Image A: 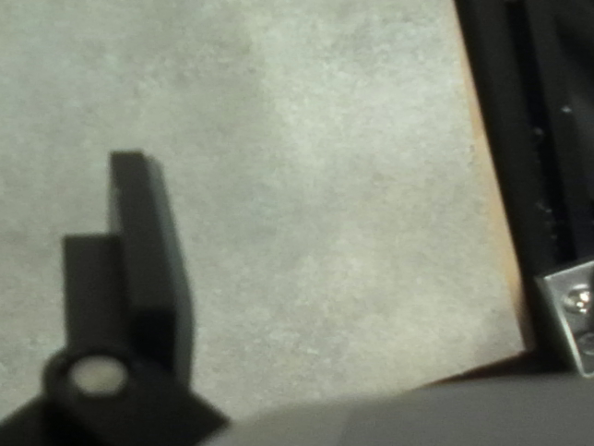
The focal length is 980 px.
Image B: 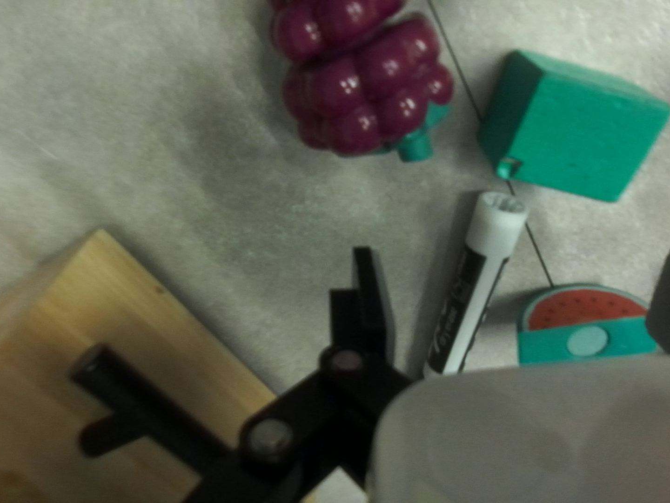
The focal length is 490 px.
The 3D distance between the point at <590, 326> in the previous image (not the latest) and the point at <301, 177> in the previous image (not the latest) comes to 10 centimetres.
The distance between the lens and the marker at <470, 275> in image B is 19 centimetres.
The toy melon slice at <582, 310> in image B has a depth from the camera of 20 centimetres.
